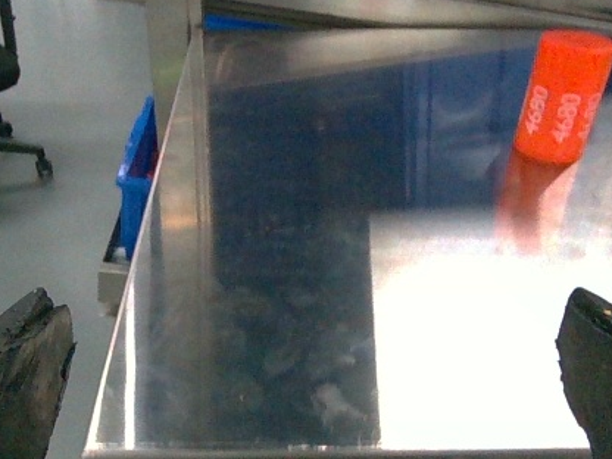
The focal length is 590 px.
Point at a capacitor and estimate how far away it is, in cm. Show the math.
Pixel: (565, 94)
Opposite edges: (529, 86), (598, 106)
Apparent size = √((598 - 529)² + (106 - 86)²) = 72 px
Physical size ≈ 4.6 cm
Depth = focal length × physical size / apparent size = 590 × 4.6 / 72 = 37.7 cm
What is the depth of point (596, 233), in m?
0.345
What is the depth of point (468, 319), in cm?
28.2
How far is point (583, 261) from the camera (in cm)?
32.3
